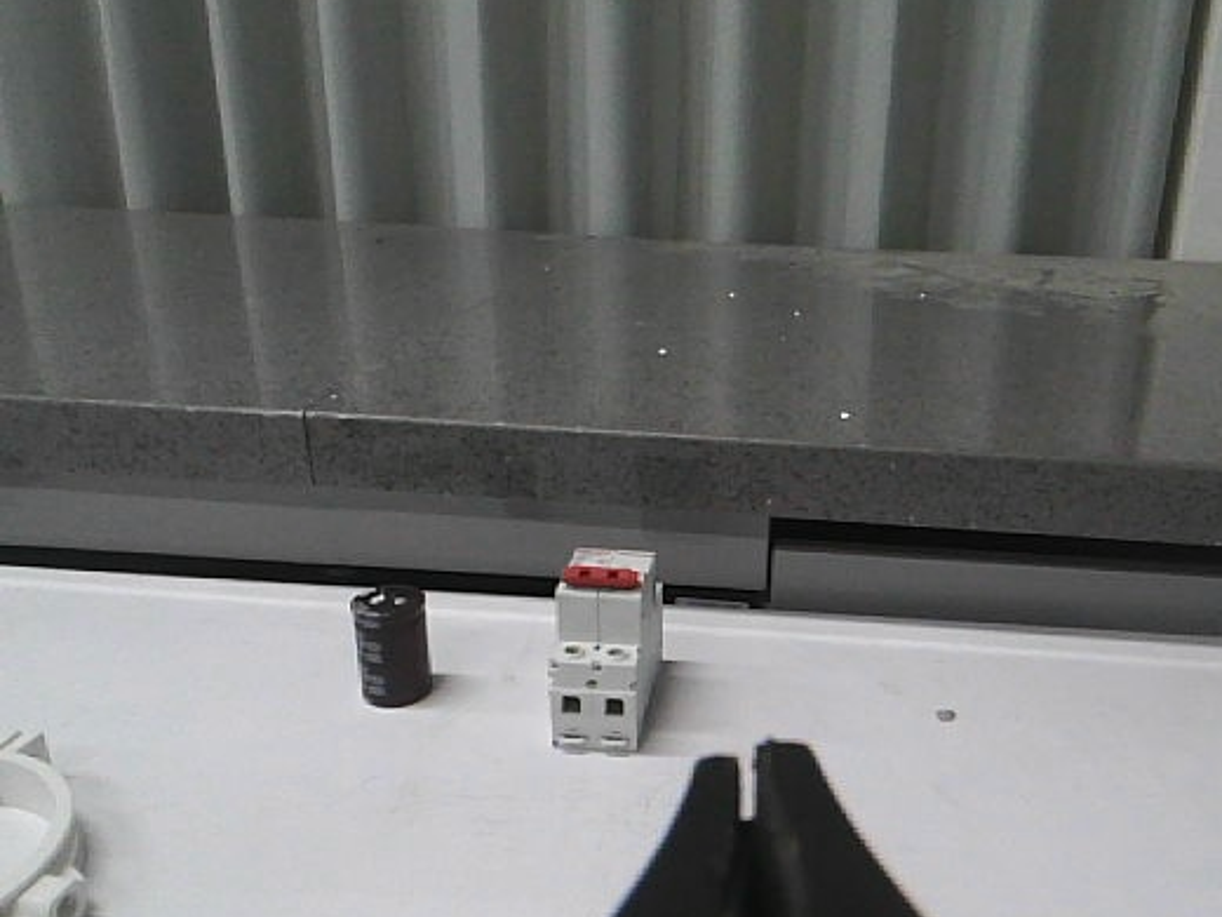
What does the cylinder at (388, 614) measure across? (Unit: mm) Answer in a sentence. To fit around the cylinder at (388, 614), the fingers should spread 29 mm.
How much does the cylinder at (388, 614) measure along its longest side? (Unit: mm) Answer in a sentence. The physical length of the cylinder at (388, 614) comes to roughly 52 mm.
